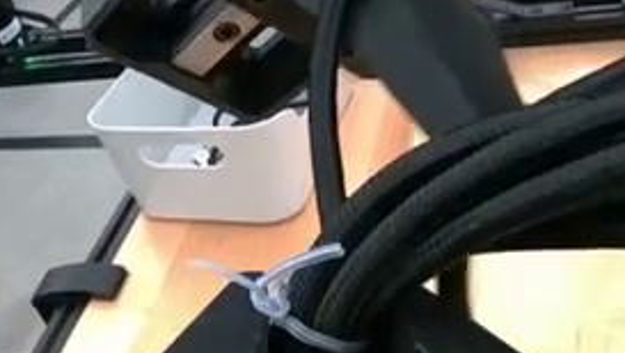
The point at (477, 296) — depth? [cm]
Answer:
40.2
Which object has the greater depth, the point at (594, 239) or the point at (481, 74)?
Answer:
point at (481, 74)
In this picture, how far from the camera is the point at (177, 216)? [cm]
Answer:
49.4
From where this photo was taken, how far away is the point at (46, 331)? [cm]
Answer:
43.7
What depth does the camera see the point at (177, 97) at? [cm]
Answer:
56.5
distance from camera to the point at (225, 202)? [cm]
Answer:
47.2
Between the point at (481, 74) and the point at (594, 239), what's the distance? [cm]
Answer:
4.4
